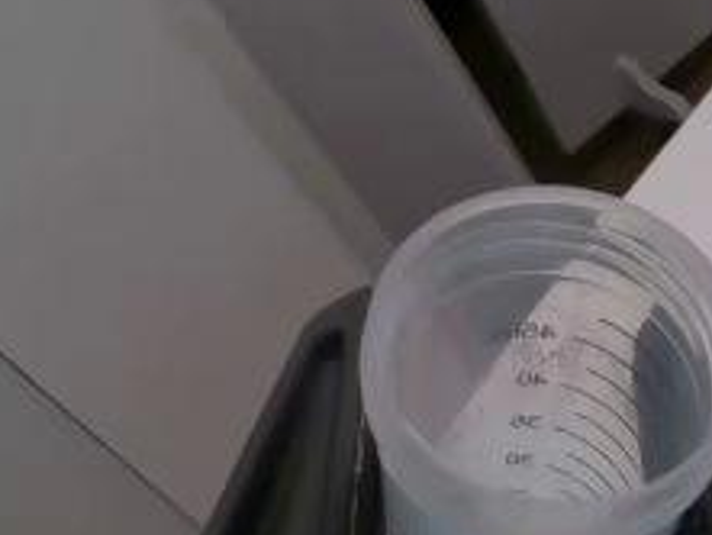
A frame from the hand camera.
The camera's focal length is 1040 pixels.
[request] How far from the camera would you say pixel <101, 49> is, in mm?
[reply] 912 mm.
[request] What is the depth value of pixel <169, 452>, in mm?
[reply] 1197 mm.
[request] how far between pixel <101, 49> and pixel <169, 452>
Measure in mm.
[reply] 487 mm.
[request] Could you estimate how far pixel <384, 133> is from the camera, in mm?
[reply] 1224 mm.
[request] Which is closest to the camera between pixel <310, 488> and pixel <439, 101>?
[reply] Pixel <310, 488>.
